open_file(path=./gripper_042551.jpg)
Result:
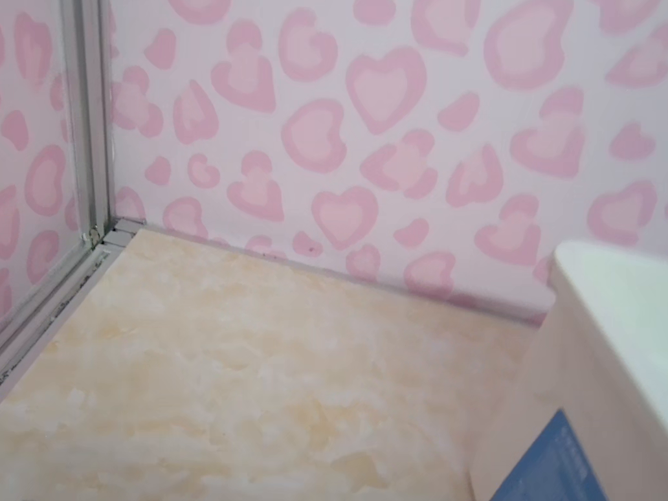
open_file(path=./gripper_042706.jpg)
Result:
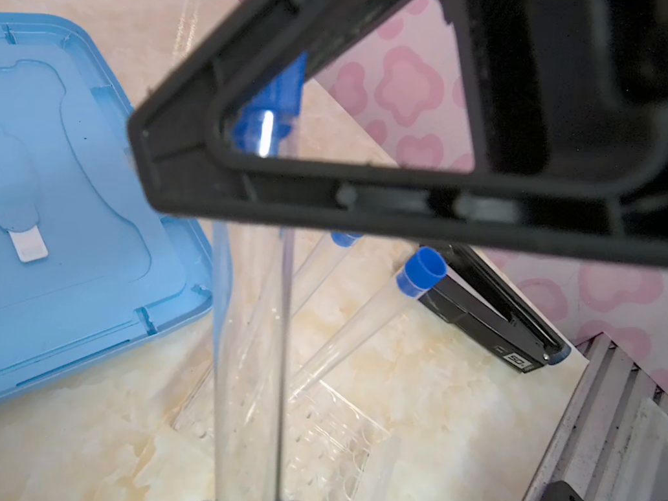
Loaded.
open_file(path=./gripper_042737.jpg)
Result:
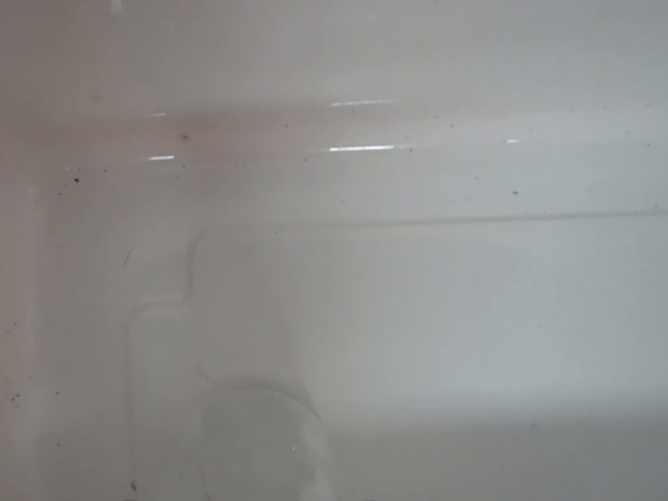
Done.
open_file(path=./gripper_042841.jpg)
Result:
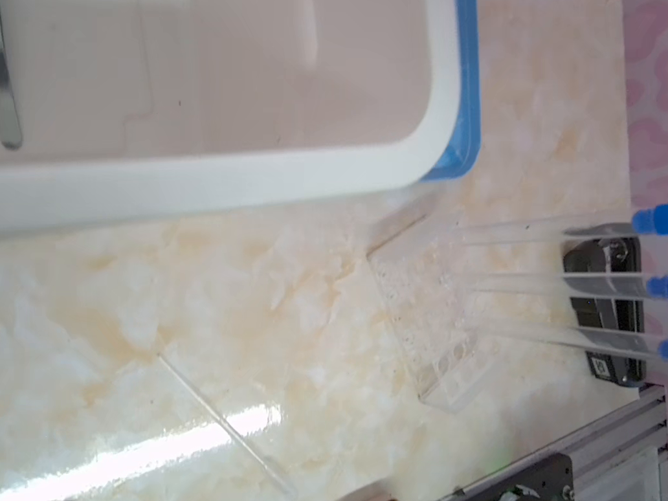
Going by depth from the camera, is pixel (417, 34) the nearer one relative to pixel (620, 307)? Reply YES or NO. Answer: YES
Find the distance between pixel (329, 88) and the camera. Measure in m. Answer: 0.183
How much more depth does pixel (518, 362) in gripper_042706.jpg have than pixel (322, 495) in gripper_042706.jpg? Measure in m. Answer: 0.157
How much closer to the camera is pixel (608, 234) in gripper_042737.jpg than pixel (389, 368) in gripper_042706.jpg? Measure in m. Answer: 0.235
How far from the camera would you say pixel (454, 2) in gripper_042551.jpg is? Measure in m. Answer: 0.417
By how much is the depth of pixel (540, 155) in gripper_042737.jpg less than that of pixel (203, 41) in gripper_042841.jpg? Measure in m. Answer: 0.135
